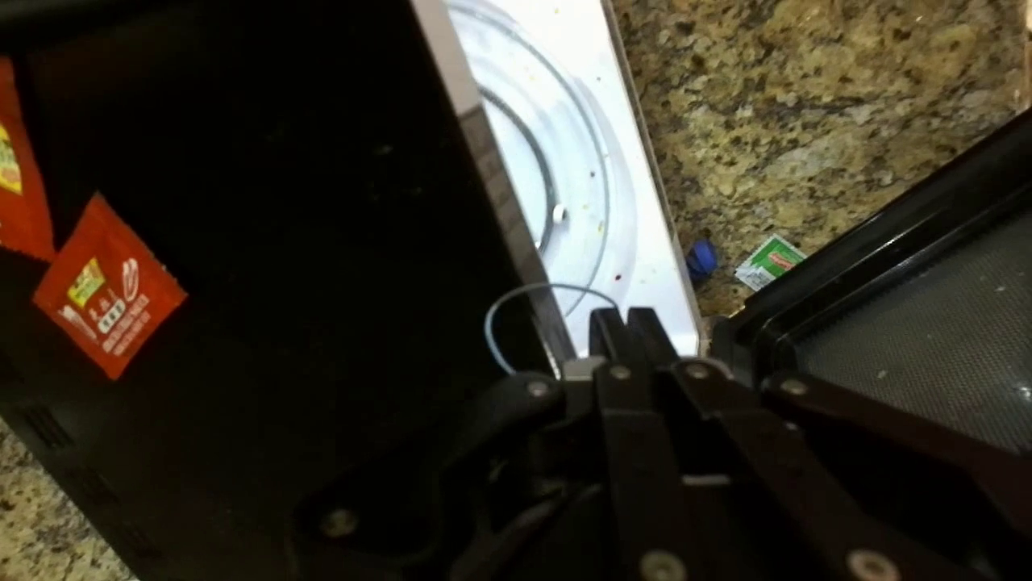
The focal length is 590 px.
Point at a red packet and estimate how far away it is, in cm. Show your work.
Location: (109, 293)
Endpoints: (64, 245), (152, 333)
Apparent size = sqrt((152 - 64)**2 + (333 - 245)**2) = 124 px
Real size ~ 4.6 cm
Depth = focal length * real size / apparent size = 590 * 4.6 / 124 = 21.9 cm
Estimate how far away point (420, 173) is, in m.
0.163
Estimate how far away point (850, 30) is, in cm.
35.8
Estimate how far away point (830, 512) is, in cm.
7.9
